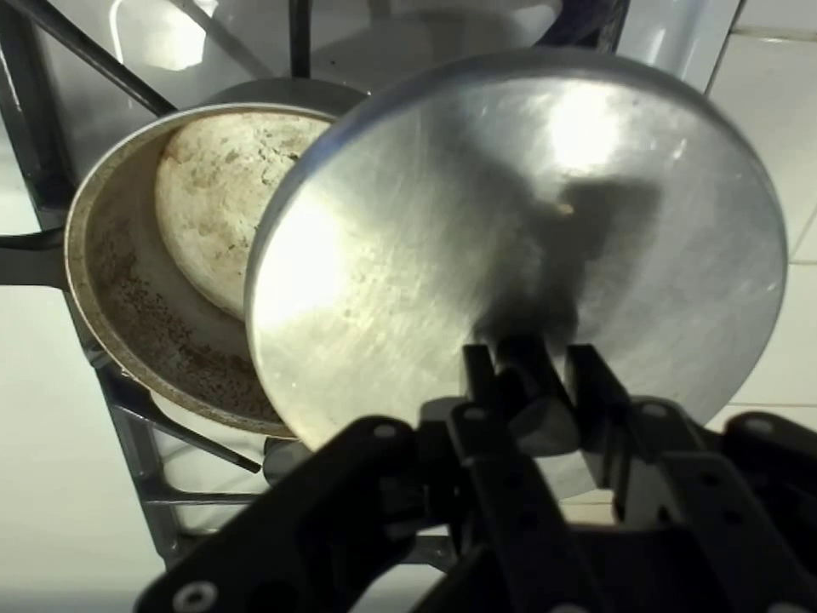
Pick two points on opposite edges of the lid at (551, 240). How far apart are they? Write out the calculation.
Actual size ≈ 13.4 cm
Edge pixels: (251, 260), (784, 225)
Apparent size = sqrt((784 - 251)^2 + (260 - 225)^2) = 534 px
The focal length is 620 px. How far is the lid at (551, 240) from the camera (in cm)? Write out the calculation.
Distance = focal length * actual size / apparent size = 620 * 13.4 / 534 = 15.6 cm
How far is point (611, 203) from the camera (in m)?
0.15
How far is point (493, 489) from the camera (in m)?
0.10
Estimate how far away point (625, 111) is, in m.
0.14
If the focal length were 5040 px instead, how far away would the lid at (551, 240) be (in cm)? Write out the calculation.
Distance = focal length * actual size / apparent size = 5040 * 13.4 / 534 = 126.5 cm
